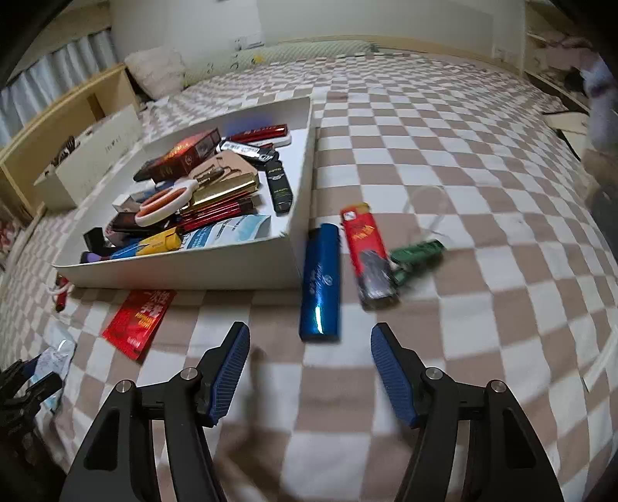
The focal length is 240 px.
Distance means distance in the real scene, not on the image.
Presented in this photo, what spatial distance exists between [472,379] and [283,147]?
0.296 m

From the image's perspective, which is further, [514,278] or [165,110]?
[165,110]

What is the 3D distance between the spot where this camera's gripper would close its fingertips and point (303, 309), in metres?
0.014

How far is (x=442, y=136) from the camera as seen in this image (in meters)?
0.248

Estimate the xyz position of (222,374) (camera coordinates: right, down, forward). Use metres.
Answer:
(-0.033, 0.040, 0.077)

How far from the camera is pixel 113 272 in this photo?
0.144 m

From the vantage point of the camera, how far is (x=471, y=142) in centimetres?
23.6

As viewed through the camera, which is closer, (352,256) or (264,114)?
(352,256)

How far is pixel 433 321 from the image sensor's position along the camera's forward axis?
12.2cm

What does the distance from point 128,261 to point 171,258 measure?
1.66 inches

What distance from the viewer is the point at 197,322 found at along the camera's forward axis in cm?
14.7

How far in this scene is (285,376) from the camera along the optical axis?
0.388ft

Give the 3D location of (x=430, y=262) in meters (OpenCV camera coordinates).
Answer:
(0.079, -0.002, 0.146)

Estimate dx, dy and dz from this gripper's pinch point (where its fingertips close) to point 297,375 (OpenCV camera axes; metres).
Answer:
(-0.009, 0.022, -0.012)

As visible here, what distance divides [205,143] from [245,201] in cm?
12.1

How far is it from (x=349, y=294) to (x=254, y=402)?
3.31 inches

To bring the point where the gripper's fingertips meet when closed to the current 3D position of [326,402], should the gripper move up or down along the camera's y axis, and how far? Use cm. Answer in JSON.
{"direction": "down", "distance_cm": 3.3}

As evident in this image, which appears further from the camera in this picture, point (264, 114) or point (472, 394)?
point (264, 114)

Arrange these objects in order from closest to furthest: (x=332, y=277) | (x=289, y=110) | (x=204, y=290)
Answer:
1. (x=332, y=277)
2. (x=204, y=290)
3. (x=289, y=110)

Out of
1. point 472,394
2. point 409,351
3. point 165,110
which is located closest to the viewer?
point 472,394

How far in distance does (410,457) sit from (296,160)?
0.900 ft

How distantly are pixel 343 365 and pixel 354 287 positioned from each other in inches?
1.90

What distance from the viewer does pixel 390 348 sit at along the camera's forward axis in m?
0.090

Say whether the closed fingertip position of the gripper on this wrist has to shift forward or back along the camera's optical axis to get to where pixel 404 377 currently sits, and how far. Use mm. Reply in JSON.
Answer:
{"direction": "back", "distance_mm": 56}

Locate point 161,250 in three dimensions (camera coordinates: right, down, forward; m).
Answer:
(-0.111, -0.011, 0.151)

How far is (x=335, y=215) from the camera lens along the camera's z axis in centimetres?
18.4

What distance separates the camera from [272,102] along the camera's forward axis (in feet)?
0.889
